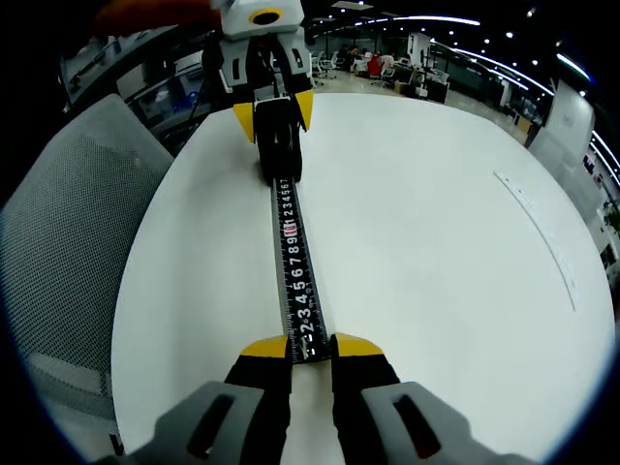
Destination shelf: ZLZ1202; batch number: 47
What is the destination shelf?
Shelf ZLZ1202
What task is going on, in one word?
Measuring
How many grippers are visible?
There are two grippers visible.
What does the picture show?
Two grippers hold a black tape measure stretched out over a white table, with an office in the background.
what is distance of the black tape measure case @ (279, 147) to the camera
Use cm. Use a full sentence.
The z-distance from the camera to the black tape measure case @ (279, 147) is 18.6 centimetres.
